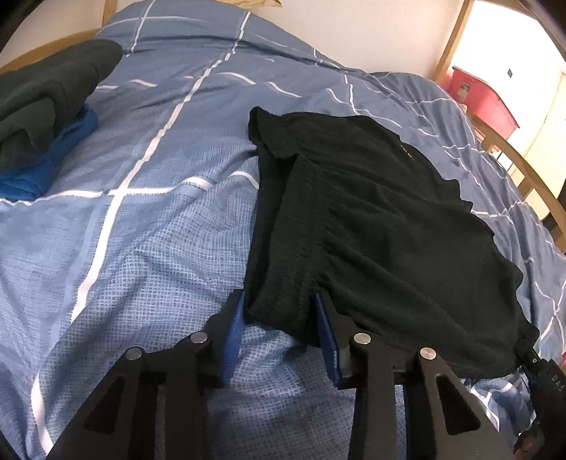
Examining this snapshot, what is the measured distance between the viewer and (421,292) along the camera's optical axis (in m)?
0.132

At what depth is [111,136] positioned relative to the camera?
18.2 cm

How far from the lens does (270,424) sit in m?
0.069

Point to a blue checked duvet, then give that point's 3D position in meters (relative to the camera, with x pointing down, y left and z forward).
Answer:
[155,217], at (-0.008, 0.082, 0.127)

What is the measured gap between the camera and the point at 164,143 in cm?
19.4

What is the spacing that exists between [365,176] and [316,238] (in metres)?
0.100

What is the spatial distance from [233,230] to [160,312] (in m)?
0.067

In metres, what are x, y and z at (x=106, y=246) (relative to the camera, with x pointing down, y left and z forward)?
(0.009, 0.111, 0.109)

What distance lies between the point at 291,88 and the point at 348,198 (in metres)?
0.304

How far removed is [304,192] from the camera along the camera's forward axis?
0.159 meters

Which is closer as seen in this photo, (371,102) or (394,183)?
(394,183)

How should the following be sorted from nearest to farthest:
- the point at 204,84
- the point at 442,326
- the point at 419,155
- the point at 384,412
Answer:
the point at 384,412, the point at 442,326, the point at 204,84, the point at 419,155

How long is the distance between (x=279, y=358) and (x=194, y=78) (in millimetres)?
396

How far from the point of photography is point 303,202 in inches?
6.04

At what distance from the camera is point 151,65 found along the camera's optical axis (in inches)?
12.42

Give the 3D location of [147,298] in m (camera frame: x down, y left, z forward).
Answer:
(0.034, 0.068, 0.094)

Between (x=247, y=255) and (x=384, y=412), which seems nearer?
(x=384, y=412)

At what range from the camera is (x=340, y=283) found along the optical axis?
12.5 centimetres
